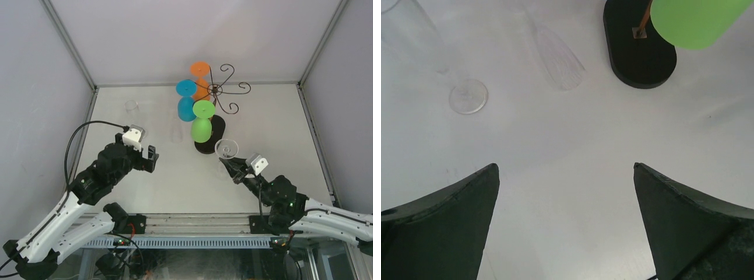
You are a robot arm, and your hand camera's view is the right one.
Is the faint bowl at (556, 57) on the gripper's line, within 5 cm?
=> no
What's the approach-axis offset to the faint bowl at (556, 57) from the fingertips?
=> around 12.5 in
